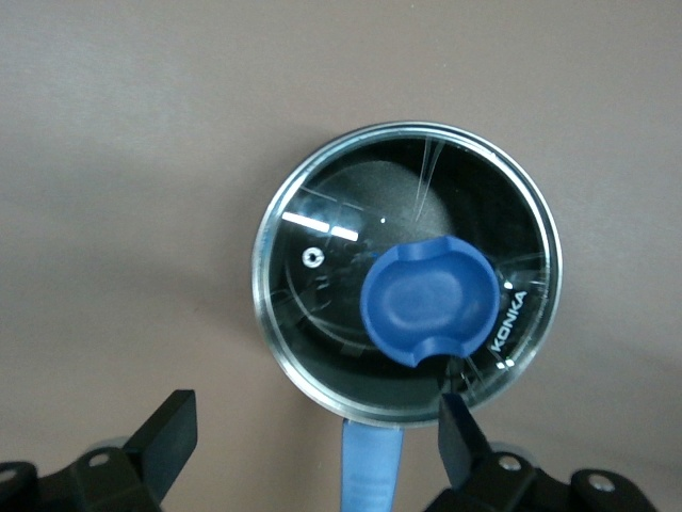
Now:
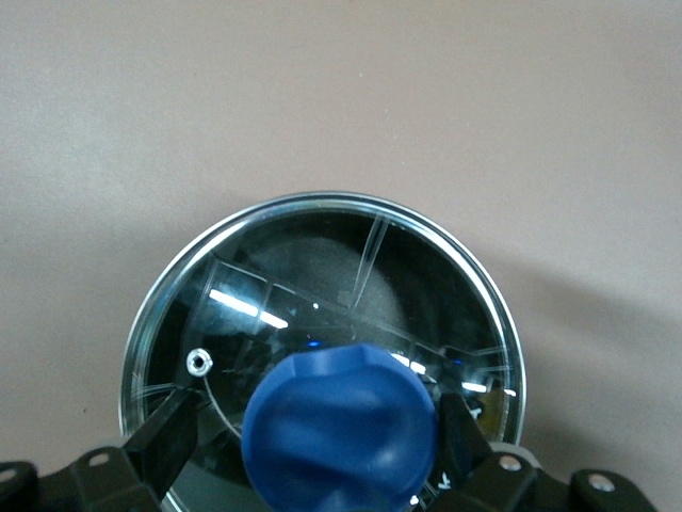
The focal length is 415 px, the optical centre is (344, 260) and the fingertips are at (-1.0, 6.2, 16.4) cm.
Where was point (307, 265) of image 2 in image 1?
[372, 186]
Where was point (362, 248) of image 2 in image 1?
[419, 168]
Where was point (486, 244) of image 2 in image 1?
[524, 161]
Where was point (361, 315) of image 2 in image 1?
[420, 226]
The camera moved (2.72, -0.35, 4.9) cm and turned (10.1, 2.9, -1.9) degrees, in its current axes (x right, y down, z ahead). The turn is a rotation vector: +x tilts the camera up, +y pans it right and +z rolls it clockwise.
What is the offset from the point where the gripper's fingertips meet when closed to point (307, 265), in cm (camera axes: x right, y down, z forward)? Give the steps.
Match in image 1: (372, 186)
Lens distortion: small
With the camera's turn undone = (372, 186) rotated by (-10.1, -2.9, 1.9) degrees = (352, 261)
Shift in x = 352 - 307 = 45 px
Pixels from centre = 352 - 344 = 8 px
Depth = (focal length * move right - pixels from centre * move ahead) / shift = (415 * 2.72 - 8 * 4.9) / 45 = (1128.8 - 39.2) / 45 = 1089.6 / 45 = 24.2 cm
Right of the camera = (x - centre x) * depth / focal length = (307 - 344) * 24.2 / 415 = -2.2 cm
Down from the camera = (y - centre y) * depth / focal length = (265 - 260) * 24.2 / 415 = 0.3 cm
From the fingertips = (right, down, depth) - fingertips = (-2.2, 0.3, 24.2) - (-1.0, 6.2, 16.4) = (-1.2, -5.9, 7.8) cm
Between the fingers? no
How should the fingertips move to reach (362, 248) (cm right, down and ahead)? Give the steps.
Match in image 1: (419, 168)
Lens distortion: small
With the camera's turn undone = (419, 168) rotated by (-10.1, -2.9, 1.9) degrees = (398, 245)
Shift in x = 398 - 362 = 36 px
Pixels from centre = 398 - 344 = 54 px
Depth = (focal length * move right - pixels from centre * move ahead) / shift = (415 * 2.72 - 54 * 4.9) / 36 = (1128.8 - 264.6) / 36 = 864.2 / 36 = 24.0 cm
Right of the camera = (x - centre x) * depth / focal length = (362 - 344) * 24.0 / 415 = 1.0 cm
Down from the camera = (y - centre y) * depth / focal length = (248 - 260) * 24.0 / 415 = -0.7 cm
From the fingertips = (right, down, depth) - fingertips = (1.0, -0.7, 24.0) - (-1.0, 6.2, 16.4) = (2.0, -6.9, 7.6) cm
Between the fingers? no
